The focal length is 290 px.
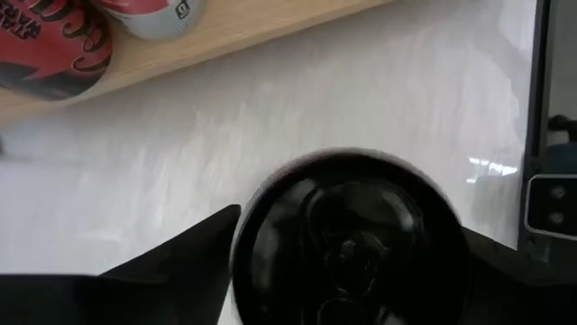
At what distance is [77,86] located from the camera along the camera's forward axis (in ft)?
0.504

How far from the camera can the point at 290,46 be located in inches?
9.00

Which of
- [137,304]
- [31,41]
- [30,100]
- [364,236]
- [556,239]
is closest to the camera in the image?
[137,304]

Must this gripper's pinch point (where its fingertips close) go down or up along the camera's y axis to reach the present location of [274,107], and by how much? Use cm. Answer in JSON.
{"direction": "up", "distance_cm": 6.3}

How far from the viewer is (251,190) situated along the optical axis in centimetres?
22.0

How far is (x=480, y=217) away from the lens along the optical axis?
0.768ft

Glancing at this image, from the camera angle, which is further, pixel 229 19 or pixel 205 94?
pixel 205 94

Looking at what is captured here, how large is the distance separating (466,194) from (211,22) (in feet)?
0.747

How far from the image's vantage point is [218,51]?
183 mm

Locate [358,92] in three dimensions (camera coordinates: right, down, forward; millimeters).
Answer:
(53, -58, 231)

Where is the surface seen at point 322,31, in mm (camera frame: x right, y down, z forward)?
(25, -107, 231)

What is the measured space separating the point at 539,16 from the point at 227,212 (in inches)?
12.36

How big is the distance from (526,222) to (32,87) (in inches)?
12.90

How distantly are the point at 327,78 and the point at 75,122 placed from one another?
0.628 ft

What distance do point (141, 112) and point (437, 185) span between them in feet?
0.773

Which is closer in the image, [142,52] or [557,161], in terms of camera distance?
[142,52]

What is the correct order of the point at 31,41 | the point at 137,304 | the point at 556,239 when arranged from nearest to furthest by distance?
the point at 137,304, the point at 31,41, the point at 556,239

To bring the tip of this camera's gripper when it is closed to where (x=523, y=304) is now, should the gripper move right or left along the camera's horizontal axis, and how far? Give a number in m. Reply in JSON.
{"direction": "right", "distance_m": 0.034}

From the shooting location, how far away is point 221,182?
0.218m

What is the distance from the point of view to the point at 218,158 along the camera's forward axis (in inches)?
8.62

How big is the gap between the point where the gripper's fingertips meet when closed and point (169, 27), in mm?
134

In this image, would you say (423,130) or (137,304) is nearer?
(137,304)

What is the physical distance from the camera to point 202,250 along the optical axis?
71 millimetres

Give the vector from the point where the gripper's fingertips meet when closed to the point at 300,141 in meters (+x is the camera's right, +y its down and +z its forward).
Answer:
(-0.003, -0.037, 0.115)

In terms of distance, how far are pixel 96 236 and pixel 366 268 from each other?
0.687 feet

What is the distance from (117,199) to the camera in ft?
0.692

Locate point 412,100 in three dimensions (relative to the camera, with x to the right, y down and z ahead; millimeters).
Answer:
(98, -52, 235)
